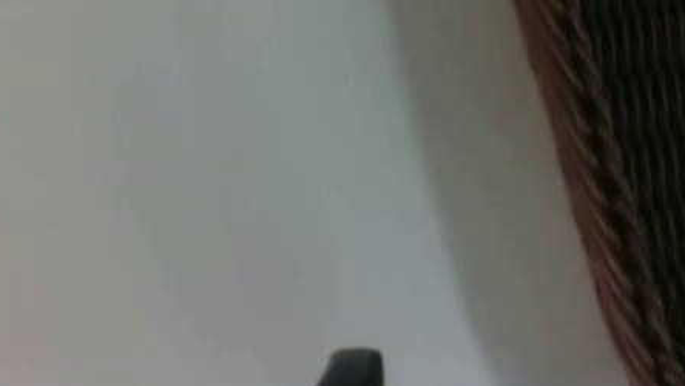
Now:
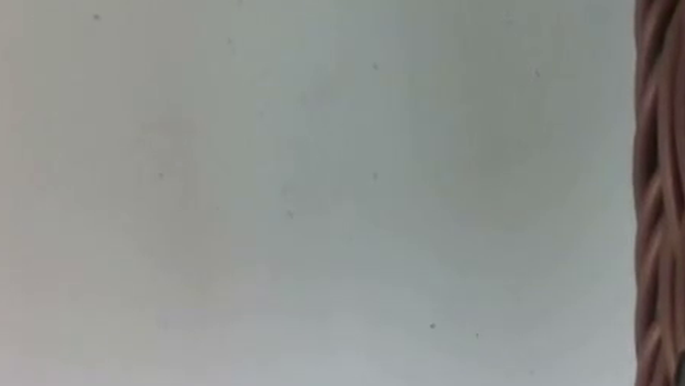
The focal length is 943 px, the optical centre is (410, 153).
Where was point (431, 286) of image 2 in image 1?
hidden
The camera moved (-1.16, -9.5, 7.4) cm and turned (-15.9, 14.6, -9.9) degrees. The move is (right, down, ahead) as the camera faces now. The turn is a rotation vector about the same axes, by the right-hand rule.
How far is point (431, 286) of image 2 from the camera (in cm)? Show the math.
In image 1: hidden, so can't triangulate
Depth by eye ≈ 27.9 cm
